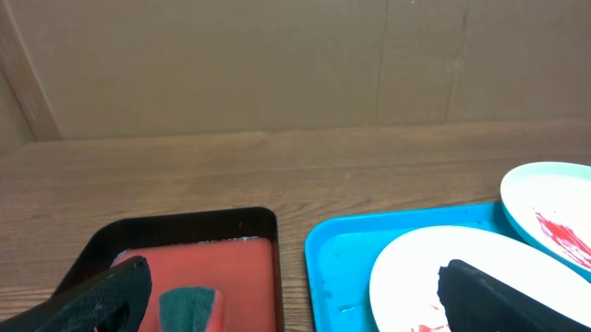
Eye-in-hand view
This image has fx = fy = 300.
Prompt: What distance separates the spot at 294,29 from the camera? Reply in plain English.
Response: Roughly 53.8 centimetres.

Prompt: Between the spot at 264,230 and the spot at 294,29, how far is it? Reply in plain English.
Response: I get 37.7 centimetres.

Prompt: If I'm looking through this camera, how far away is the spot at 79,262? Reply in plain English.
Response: I'd say 27.3 centimetres.

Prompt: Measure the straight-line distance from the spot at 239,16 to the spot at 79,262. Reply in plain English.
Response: Estimated: 44.7 centimetres.

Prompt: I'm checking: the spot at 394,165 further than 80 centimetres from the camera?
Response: no

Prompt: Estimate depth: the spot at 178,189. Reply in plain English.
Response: About 44.8 centimetres.

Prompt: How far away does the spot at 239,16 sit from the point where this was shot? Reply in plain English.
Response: Maybe 52.7 centimetres.

